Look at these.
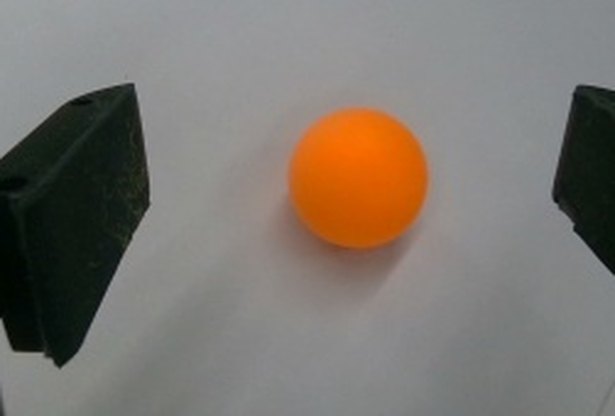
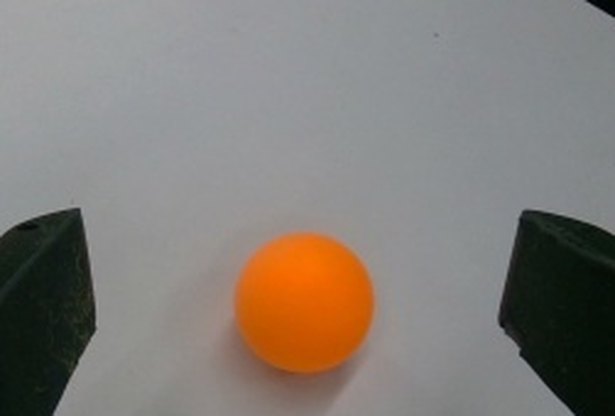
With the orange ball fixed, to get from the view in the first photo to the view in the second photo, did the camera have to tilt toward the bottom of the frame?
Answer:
No
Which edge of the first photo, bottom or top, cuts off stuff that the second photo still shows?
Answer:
Top
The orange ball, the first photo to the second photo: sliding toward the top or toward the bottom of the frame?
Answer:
Toward the bottom
